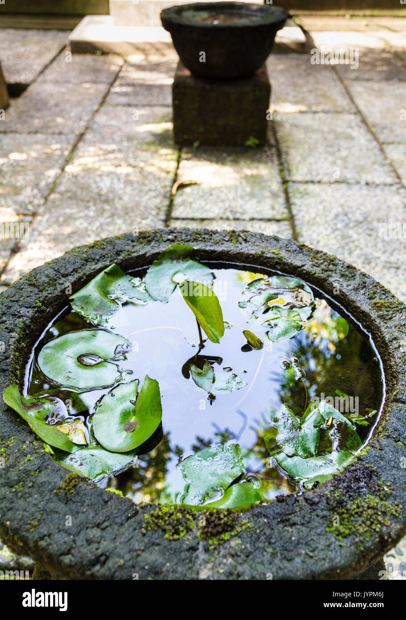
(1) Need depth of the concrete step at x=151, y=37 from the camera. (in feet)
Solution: 7.6ft
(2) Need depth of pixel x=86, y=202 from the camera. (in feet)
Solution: 5.1ft
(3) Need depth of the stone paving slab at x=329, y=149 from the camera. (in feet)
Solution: 5.7ft
